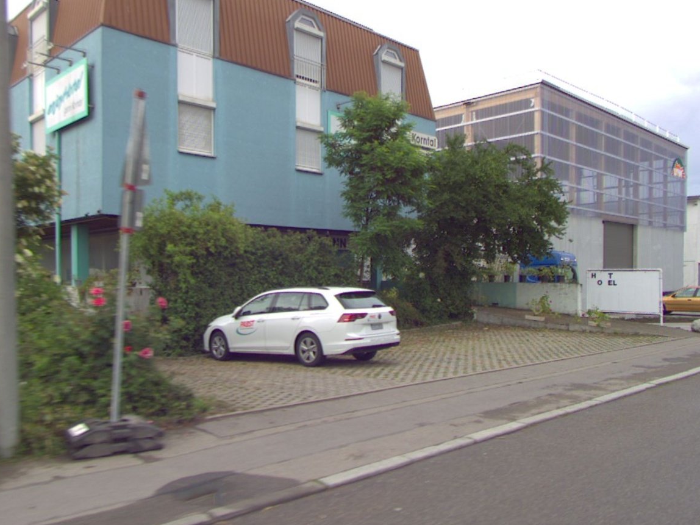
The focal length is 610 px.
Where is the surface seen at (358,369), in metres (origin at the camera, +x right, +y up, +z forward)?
(0.12, -1.75, 10.34)

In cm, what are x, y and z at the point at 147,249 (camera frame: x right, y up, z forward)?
(-470, 30, 1357)

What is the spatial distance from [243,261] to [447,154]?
8.77 meters

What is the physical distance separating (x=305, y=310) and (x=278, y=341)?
0.85 m

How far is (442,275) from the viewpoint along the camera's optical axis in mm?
20686

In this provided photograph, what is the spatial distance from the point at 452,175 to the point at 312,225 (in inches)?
195

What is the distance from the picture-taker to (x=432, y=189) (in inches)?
817

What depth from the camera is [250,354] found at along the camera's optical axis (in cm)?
1336

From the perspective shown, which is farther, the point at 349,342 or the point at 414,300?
the point at 414,300

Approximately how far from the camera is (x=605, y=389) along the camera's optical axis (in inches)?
356

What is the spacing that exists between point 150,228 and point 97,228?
713 centimetres

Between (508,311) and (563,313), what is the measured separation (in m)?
1.86

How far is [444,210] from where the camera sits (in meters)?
19.7

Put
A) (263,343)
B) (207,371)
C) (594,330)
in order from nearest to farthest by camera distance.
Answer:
1. (207,371)
2. (263,343)
3. (594,330)

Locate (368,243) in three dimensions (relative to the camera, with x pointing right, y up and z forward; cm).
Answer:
(48, 51, 1765)

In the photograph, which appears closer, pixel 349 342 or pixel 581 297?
pixel 349 342

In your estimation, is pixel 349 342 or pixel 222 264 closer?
pixel 349 342

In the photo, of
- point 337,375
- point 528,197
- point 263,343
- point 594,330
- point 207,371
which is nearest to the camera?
point 337,375

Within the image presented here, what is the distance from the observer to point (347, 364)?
1098cm

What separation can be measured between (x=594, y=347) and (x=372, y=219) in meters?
6.52

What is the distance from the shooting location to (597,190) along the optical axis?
135ft

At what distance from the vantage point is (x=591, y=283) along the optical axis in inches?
884

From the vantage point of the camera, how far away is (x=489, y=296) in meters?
24.9
